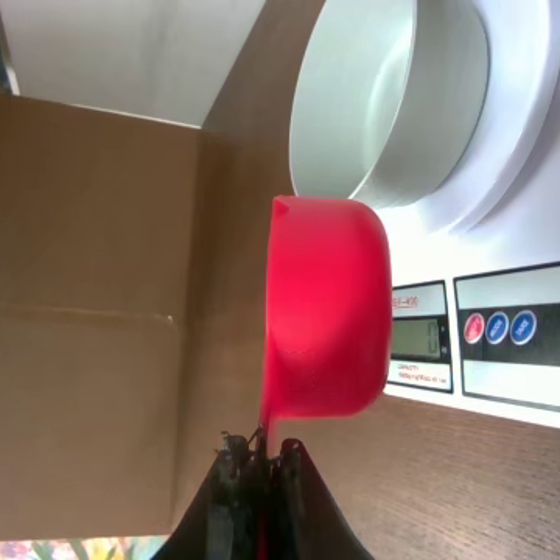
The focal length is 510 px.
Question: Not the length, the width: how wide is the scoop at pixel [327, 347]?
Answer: 2.7 centimeters

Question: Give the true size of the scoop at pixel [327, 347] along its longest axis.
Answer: 5.0 centimeters

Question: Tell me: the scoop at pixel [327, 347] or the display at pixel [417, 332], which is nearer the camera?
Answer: The scoop

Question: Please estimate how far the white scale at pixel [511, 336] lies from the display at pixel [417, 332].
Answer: 6.3 centimeters

